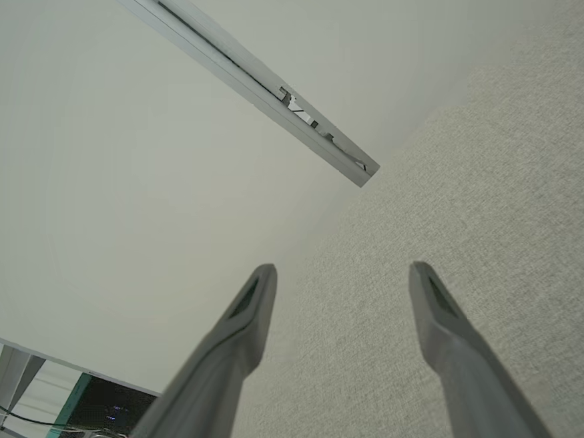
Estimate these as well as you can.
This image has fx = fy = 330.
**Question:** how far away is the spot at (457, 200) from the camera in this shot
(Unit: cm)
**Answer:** 24.0

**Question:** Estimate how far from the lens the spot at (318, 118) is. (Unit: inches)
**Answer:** 27.1

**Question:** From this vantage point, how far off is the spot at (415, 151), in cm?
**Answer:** 36.3

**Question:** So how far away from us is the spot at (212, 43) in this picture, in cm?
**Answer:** 64.5

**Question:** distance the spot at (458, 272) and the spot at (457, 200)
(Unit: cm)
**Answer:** 6.8

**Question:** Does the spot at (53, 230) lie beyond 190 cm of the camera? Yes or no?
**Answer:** No.

